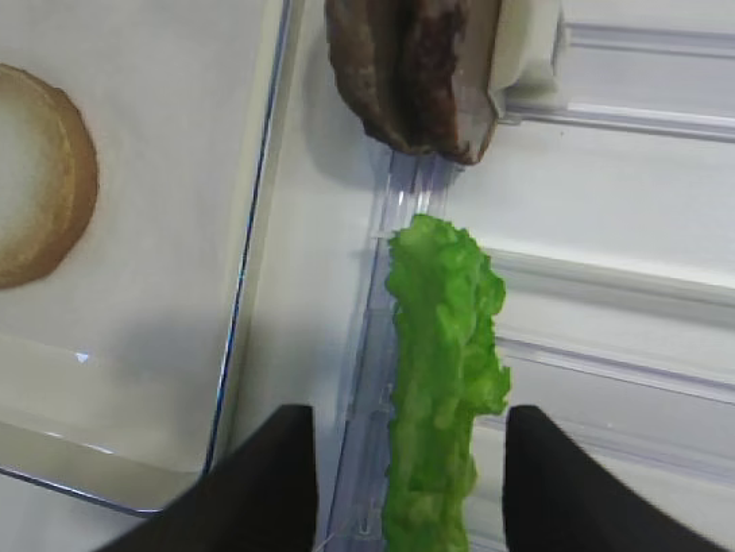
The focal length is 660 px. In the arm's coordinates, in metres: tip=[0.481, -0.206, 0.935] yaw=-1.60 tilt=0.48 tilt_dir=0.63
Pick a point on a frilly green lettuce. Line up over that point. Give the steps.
Frilly green lettuce: at (445, 406)
Spot straight below the gripper: (445, 416)
Offset right in the image ≈ 0.001 m
Offset up in the image ≈ 0.002 m
Image right, in the arm's axes = (cos(yaw), sin(yaw)) = (cos(-1.60), sin(-1.60)) = (-0.029, -1.000)
Image up, in the arm's axes = (-sin(yaw), cos(yaw)) = (1.000, -0.029)
Move = offset right · image right + offset up · image up = 0.001 · (-0.029, -1.000) + 0.002 · (1.000, -0.029) = (0.002, -0.001) m
Target = tip + move = (0.481, -0.206) + (0.002, -0.001) = (0.483, -0.207) m
Length of the move = √(0.002² + (-0.001)²) = 0.002 m
Lined up before moving (within 0.02 m)? 0.002 < 0.02, so yes
